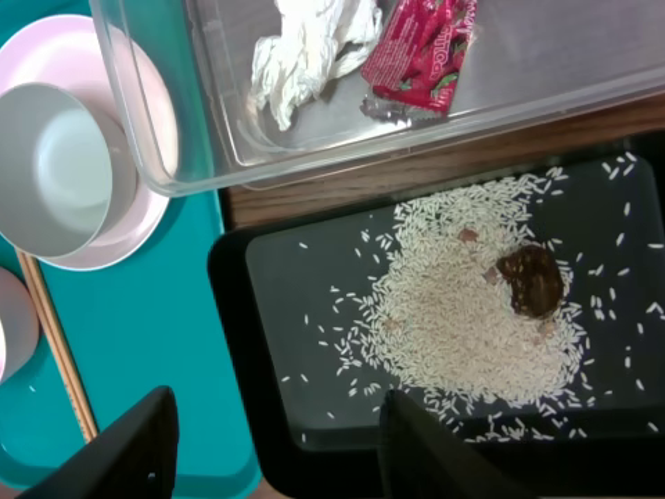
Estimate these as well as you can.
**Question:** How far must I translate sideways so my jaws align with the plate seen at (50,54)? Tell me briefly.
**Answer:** Should be 17.3 cm left.

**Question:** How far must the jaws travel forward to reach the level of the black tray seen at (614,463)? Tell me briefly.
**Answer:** 11.7 cm along the approach axis.

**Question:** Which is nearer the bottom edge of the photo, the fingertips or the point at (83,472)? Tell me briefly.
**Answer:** The point at (83,472) is nearer the bottom of the photo than the fingertips.

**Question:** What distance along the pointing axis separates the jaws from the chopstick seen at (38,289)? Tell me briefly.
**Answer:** 26.3 cm in the pointing direction.

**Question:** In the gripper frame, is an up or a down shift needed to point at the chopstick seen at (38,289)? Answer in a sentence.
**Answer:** Move down.

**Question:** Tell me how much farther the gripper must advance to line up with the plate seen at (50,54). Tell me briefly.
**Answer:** Estimated 29.4 cm.

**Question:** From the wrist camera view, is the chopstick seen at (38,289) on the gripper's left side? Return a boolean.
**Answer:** True

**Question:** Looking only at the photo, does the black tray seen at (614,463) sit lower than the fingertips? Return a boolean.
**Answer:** True.

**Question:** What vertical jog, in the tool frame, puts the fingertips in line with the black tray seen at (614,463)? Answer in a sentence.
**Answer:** It's 15.5 cm down in the gripper's frame.

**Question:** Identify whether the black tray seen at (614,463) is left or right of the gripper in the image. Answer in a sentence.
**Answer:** For the black tray seen at (614,463), it's right.

